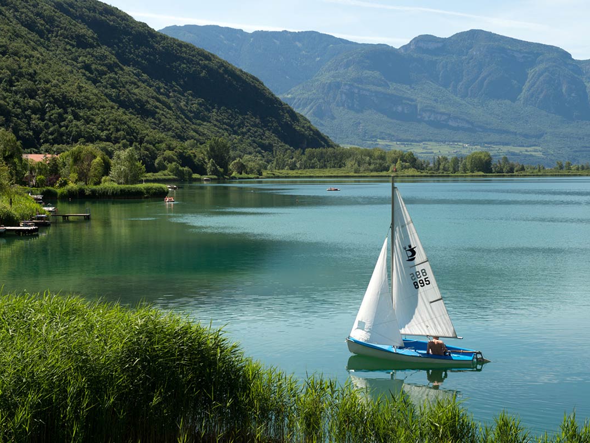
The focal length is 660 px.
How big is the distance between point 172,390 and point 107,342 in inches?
70.4

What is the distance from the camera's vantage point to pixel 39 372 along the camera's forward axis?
12.6 m

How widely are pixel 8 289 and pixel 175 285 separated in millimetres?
8806

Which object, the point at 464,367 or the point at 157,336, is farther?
the point at 464,367

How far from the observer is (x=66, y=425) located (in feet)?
40.6

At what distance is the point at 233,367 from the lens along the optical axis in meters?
15.9

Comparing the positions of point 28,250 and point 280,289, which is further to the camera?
point 28,250

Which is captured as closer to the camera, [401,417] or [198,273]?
[401,417]

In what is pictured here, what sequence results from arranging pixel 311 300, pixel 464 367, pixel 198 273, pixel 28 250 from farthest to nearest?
pixel 28 250 → pixel 198 273 → pixel 311 300 → pixel 464 367

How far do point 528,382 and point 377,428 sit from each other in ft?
30.4

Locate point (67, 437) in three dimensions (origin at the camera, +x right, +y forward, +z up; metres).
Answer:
(-4.30, 12.34, -4.09)

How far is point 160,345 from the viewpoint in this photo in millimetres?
14768

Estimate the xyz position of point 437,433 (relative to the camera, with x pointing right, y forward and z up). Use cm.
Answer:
(300, 1393, -445)

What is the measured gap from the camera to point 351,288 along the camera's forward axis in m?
36.8

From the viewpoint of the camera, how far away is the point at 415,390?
69.1 ft

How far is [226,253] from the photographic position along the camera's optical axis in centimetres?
5091

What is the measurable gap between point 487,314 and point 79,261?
1127 inches

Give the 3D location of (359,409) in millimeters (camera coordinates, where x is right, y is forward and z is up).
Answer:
(1469, 15005, -4269)

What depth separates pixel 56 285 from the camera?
3635cm

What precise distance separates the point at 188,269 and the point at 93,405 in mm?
30605

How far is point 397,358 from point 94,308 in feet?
33.7

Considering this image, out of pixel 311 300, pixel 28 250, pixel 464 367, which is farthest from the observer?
pixel 28 250

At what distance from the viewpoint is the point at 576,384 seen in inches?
841
